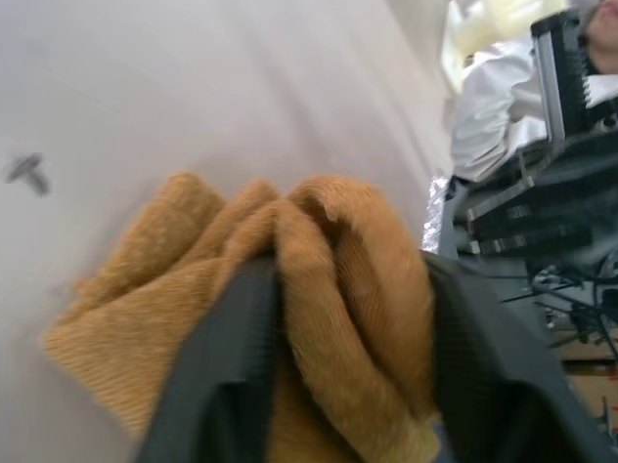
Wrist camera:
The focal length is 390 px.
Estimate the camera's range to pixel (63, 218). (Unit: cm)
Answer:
Estimated at 8.4 centimetres.
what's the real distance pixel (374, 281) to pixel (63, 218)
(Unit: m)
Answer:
That's roughly 0.068 metres.
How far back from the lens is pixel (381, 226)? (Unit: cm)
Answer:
Roughly 7.8 centimetres.
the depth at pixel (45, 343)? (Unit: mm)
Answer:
The camera is 76 millimetres from pixel (45, 343).
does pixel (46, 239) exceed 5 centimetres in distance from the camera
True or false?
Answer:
true
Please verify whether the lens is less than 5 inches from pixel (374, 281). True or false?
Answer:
true
